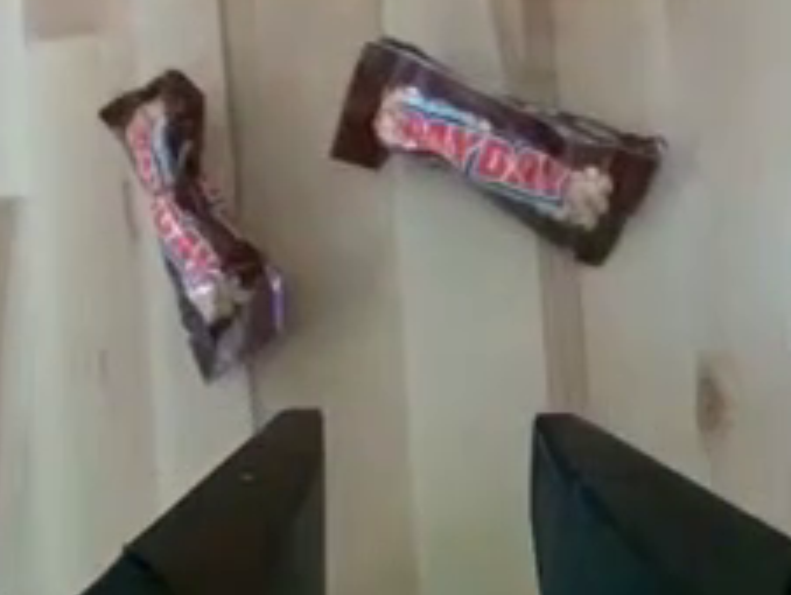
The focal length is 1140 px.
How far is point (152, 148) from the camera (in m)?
0.360
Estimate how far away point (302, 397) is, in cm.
37.1
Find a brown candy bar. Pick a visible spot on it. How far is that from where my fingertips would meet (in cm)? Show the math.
Where the fingertips would meet: pixel (433, 460), depth: about 11.0 cm
Brown candy bar: pixel (554, 166), depth: about 33.3 cm
Forward = object depth - fingertip depth = 33.3 - 11.0 = 22.3 cm
Right of the fingertips: about 5.6 cm
Down from the fingertips: about -4.7 cm
Distance = sqrt(forward^2 + right^2 + down^2) = sqrt(22.3^2 + 5.6^2 + (-4.7)^2) = 23.5 cm
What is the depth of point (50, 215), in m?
0.398
